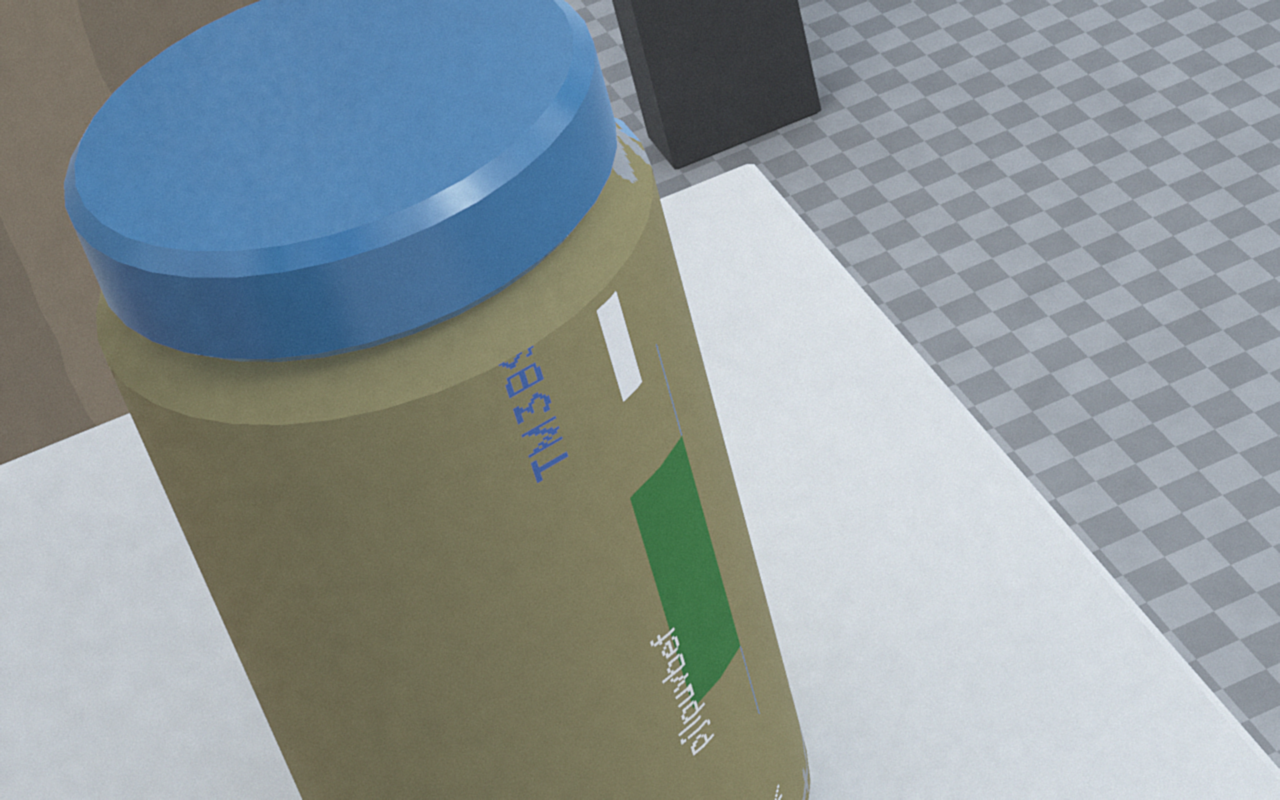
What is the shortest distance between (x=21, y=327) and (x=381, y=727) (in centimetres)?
44.4

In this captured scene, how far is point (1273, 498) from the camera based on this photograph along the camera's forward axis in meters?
1.734

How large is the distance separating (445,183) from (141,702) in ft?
0.557

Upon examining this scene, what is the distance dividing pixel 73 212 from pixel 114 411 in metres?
0.470

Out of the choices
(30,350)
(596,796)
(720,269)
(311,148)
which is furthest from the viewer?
(30,350)

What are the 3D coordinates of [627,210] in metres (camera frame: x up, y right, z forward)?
(0.022, -0.001, 0.289)

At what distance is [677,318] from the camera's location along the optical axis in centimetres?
30.0

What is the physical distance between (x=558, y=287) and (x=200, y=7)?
0.434 m

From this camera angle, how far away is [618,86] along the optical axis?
2375 mm

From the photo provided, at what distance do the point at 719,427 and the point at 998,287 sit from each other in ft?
5.572

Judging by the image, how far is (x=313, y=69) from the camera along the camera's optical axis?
29.4cm

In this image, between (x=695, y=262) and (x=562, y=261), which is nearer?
(x=562, y=261)

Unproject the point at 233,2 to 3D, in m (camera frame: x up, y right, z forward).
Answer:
(0.109, -0.111, 0.690)

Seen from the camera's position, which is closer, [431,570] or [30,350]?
[431,570]

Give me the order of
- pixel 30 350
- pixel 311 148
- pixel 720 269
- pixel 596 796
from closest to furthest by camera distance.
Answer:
1. pixel 311 148
2. pixel 596 796
3. pixel 720 269
4. pixel 30 350

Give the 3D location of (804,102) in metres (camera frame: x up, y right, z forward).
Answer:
(0.265, 0.146, 2.242)

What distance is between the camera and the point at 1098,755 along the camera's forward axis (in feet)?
1.159

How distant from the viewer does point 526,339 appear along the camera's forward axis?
10.84 inches

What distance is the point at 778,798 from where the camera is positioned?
338 mm

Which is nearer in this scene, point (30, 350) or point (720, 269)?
point (720, 269)

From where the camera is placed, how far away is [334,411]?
0.273 metres

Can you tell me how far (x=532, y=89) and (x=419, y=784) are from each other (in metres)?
0.088

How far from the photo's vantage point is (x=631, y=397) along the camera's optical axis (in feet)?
0.950
